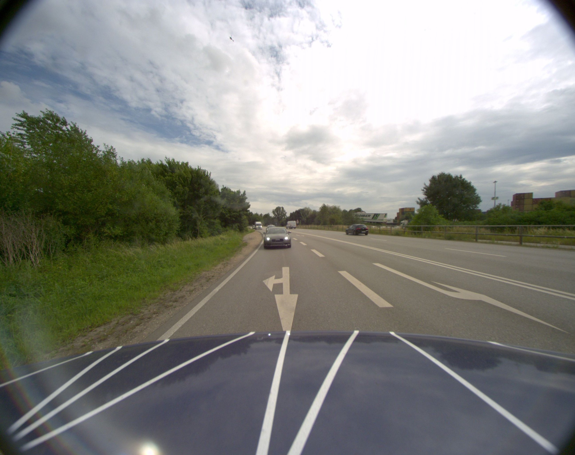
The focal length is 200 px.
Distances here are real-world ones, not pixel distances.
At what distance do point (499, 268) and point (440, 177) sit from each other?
155ft

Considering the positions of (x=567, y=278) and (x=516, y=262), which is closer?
(x=567, y=278)

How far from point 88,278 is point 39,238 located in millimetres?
2876

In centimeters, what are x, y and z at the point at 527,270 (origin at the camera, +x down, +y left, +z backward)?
(129, -752, -636)

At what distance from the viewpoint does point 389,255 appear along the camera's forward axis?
32.7 feet

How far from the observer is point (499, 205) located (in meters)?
35.3

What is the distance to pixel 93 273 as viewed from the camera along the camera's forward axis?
5993mm

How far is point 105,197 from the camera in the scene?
8903 mm

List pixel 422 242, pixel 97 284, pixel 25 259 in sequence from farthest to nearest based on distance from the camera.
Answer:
pixel 422 242
pixel 25 259
pixel 97 284

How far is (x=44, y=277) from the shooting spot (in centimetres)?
506

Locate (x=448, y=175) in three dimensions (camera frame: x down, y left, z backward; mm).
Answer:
(-11646, -34231, -43316)

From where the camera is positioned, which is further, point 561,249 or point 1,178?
point 561,249

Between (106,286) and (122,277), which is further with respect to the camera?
(122,277)

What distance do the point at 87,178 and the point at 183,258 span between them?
550cm

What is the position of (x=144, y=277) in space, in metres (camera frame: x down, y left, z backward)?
(1.48, 4.48, -6.26)

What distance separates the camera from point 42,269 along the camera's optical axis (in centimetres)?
589

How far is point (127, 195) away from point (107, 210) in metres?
1.13

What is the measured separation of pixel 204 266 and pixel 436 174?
182 feet

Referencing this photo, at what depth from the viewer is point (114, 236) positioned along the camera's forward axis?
936 cm

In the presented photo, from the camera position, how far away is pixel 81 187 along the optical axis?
8.59 m

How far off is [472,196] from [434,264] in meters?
46.0

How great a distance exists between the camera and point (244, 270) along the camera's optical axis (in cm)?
764

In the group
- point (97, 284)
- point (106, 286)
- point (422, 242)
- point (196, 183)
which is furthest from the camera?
point (196, 183)
